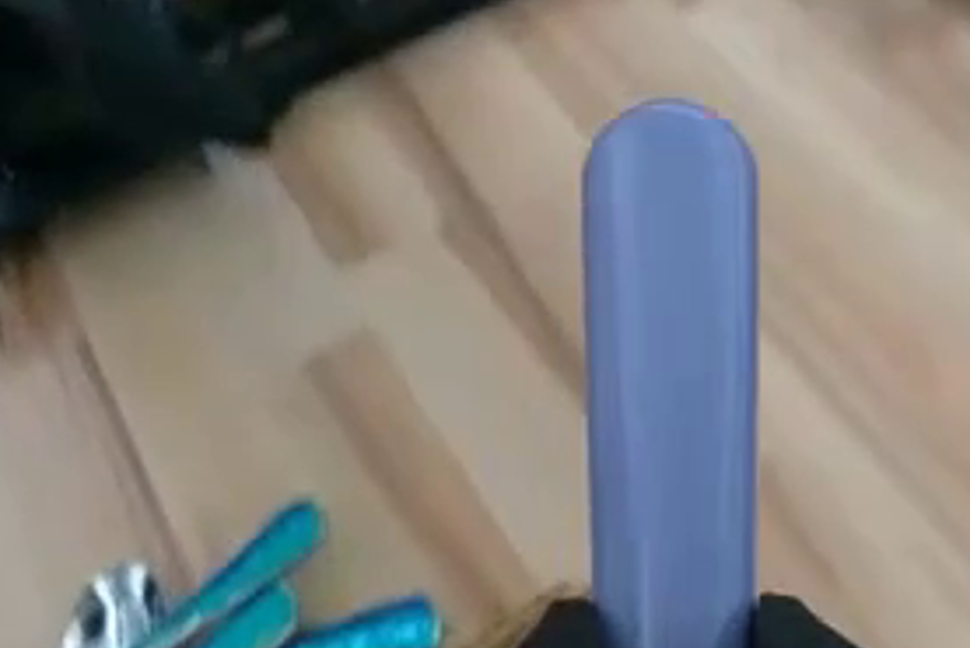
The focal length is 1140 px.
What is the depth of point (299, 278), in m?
0.427
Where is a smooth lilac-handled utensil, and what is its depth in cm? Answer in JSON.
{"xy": [674, 162], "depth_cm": 10.0}
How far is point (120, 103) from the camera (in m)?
0.224
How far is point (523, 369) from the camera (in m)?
0.394
